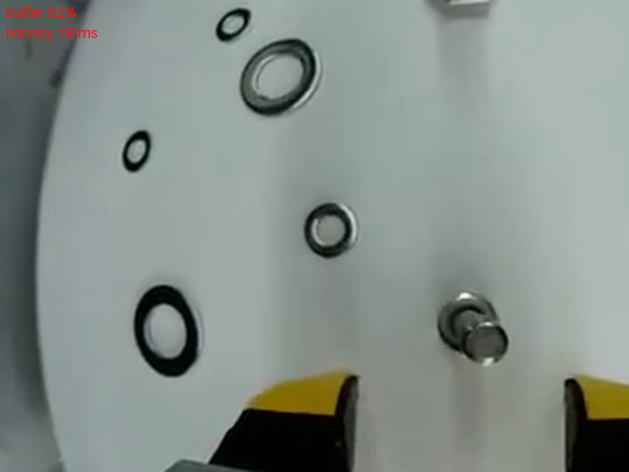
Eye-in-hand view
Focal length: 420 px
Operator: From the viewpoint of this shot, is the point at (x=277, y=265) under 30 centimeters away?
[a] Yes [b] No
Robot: a
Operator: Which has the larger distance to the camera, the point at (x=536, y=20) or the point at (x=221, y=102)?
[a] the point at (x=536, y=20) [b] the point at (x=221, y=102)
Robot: b
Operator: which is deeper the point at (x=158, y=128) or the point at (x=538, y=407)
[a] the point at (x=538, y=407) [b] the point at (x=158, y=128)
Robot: b
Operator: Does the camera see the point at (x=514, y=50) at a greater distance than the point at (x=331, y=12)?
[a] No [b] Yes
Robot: a
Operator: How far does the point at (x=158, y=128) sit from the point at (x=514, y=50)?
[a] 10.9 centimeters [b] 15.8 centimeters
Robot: b
